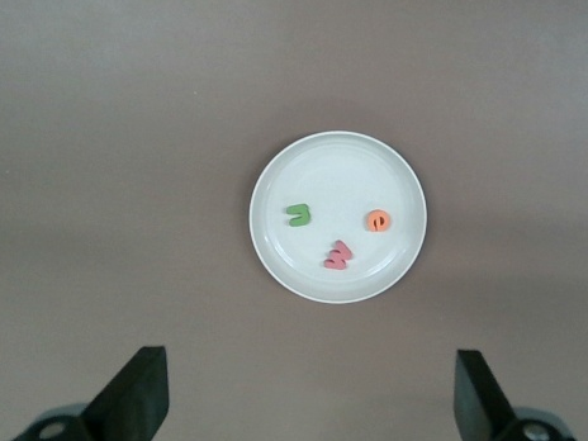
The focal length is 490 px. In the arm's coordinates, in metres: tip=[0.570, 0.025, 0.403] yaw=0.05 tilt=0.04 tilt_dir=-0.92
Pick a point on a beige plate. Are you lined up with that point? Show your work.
Beige plate: at (338, 161)
Spot straight below the gripper: (327, 182)
Error right in the image ≈ 0.014 m
Error up in the image ≈ 0.024 m
Image right, in the arm's axes = (cos(yaw), sin(yaw)) = (cos(0.05), sin(0.05)) = (0.999, 0.050)
Image up, in the arm's axes = (-sin(yaw), cos(yaw)) = (-0.050, 0.999)
Move = error right * image right + error up * image up = 0.014 * (0.999, 0.050) + 0.024 * (-0.050, 0.999) = (0.013, 0.025) m
New position = tip + move = (0.570, 0.025) + (0.013, 0.025) = (0.583, 0.050) m
Length of the move = sqrt(0.013^2 + 0.025^2) = 0.028 m
Lined up (within 0.02 m)? 0.028 >= 0.02, so no
